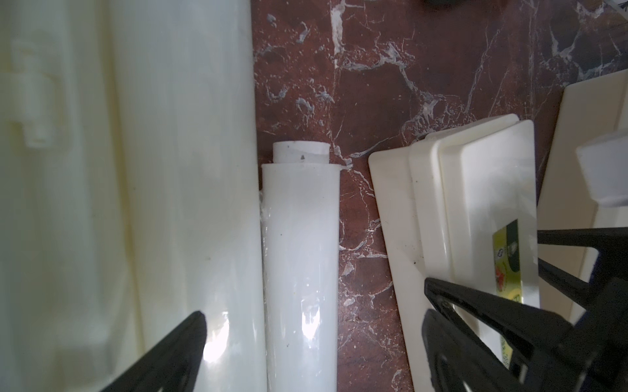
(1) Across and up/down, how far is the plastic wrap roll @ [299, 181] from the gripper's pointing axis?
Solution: Move 0.8 cm left and 3.4 cm up.
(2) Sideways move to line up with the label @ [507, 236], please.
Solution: 13.4 cm right, more or less.
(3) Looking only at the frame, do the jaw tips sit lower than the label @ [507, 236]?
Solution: Yes.
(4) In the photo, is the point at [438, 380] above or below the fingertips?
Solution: The point at [438, 380] appears below the fingertips in the photo.
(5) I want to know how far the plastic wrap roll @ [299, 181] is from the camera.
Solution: Depth: 13.6 cm.
